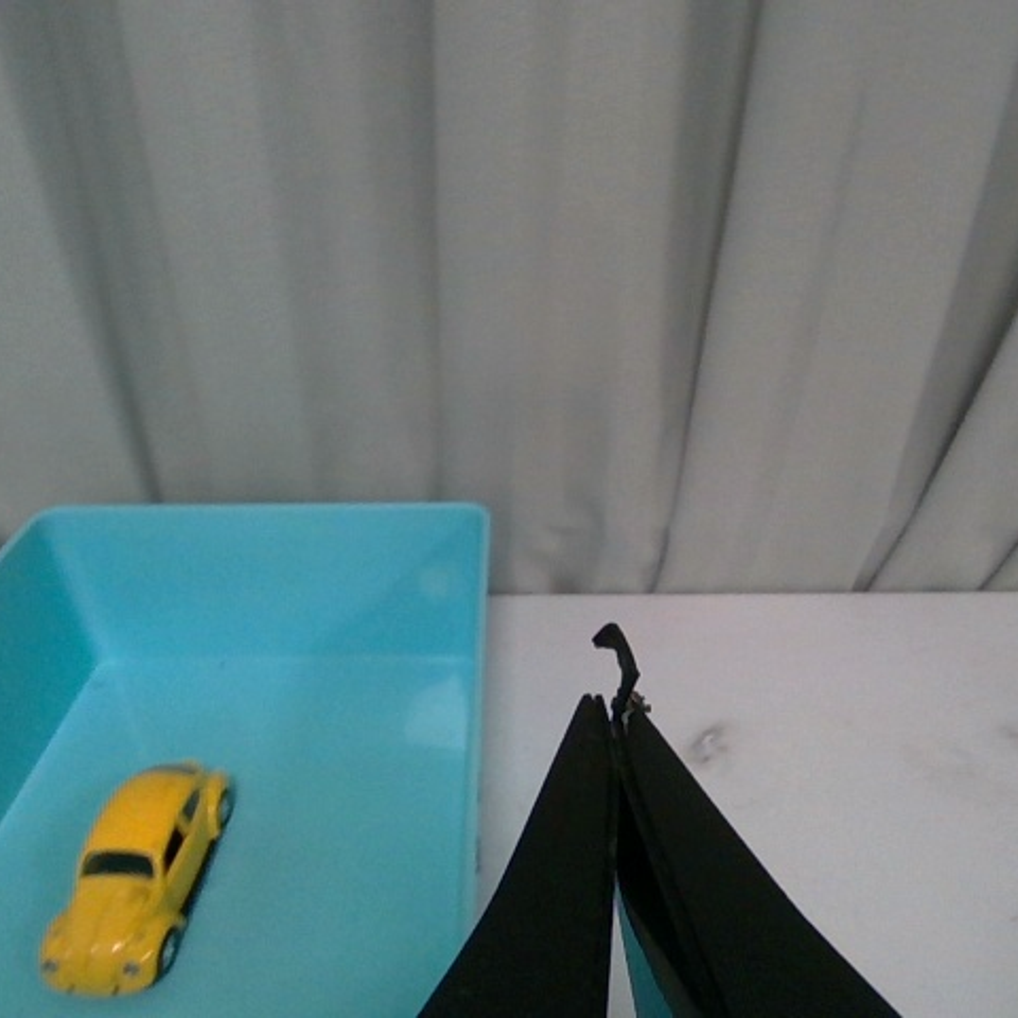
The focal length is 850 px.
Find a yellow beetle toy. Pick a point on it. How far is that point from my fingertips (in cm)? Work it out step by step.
Where the fingertips would meet: at (589, 699), depth ≈ 10.2 cm
Yellow beetle toy: at (136, 881), depth ≈ 32.9 cm
Ahead = object depth - fingertip depth = 32.9 - 10.2 = 22.7 cm
Right of the fingertips ≈ -15.7 cm
Down from the fingertips ≈ 12.0 cm
Straight-line distance = √(ahead² + right² + down²) = √(22.7² + (-15.7)² + 12.0²) = 30.1 cm
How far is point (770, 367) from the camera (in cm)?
44.2
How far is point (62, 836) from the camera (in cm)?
39.5
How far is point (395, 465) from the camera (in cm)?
48.2
